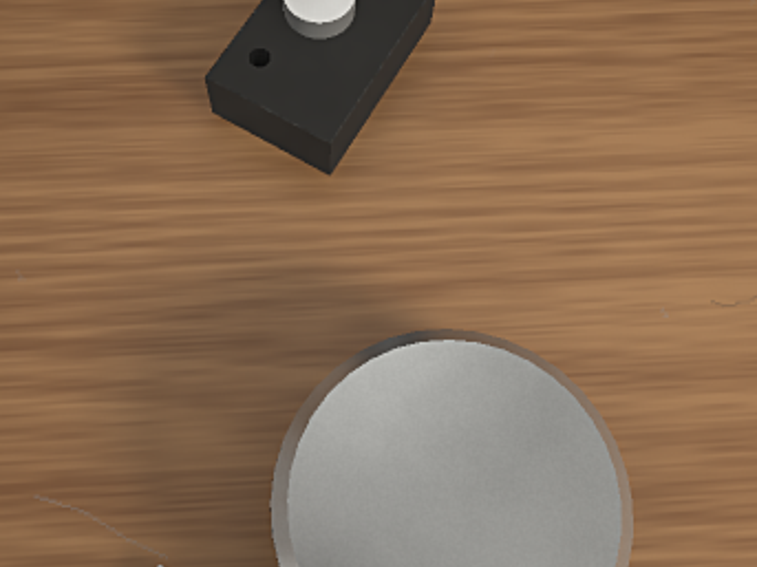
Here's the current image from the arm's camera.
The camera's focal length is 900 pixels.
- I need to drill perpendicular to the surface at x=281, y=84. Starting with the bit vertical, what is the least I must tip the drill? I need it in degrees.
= 0
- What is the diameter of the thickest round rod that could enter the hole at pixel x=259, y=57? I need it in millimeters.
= 6
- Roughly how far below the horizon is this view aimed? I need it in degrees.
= 70
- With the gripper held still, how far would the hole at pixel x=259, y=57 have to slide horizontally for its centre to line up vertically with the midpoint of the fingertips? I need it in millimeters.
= 158
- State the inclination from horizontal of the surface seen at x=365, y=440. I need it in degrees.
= 0
